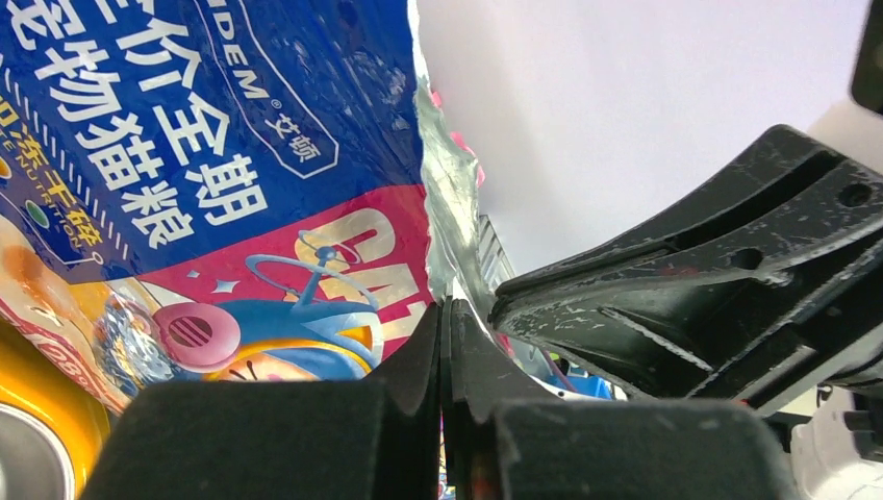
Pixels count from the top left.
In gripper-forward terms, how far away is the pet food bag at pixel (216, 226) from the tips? About 2.6 centimetres
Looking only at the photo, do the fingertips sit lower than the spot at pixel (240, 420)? No
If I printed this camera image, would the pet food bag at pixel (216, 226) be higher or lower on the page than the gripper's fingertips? Higher
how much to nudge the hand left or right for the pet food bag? 8.2 centimetres left
